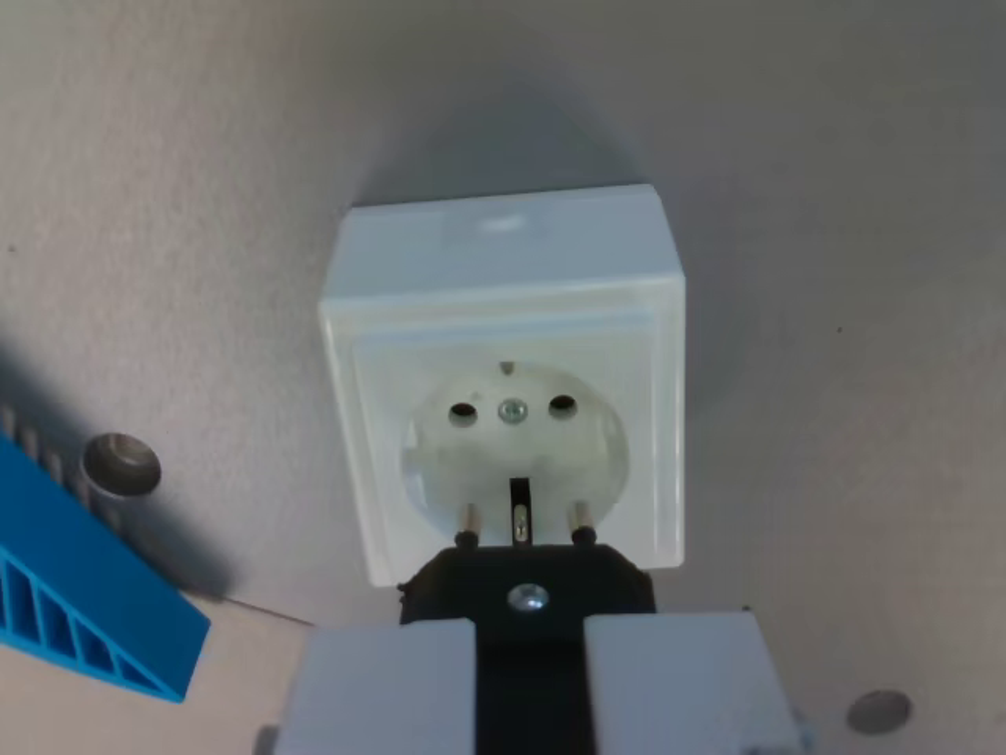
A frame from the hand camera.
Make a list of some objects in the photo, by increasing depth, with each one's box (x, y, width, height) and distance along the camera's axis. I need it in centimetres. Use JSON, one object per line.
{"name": "white power socket", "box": [321, 186, 364, 401], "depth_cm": 15.5}
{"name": "blue plastic part", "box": [0, 436, 211, 266], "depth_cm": 20.7}

